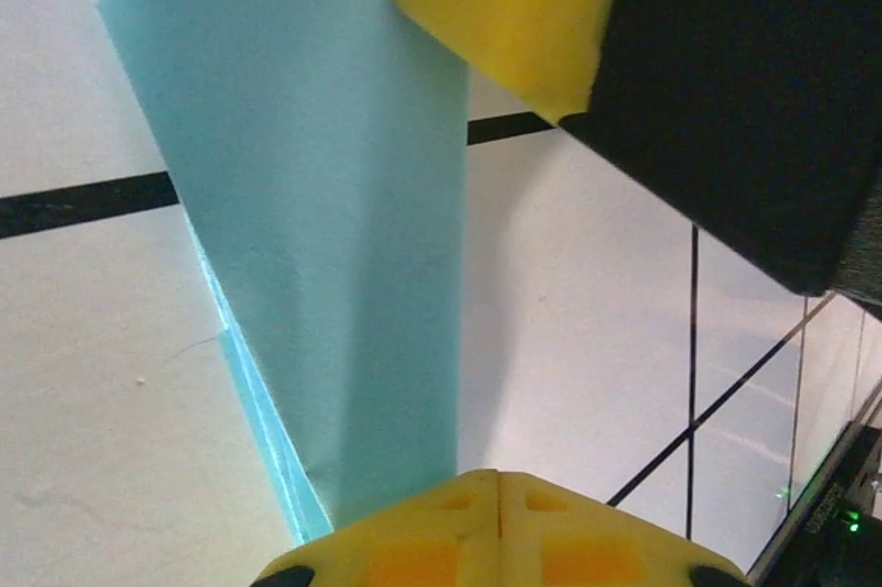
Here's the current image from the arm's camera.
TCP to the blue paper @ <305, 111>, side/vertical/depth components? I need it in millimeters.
left 25, up 58, forward 11
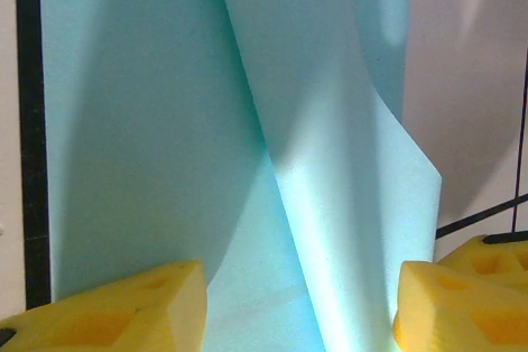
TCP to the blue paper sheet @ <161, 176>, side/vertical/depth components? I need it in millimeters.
left 28, up 23, forward 6
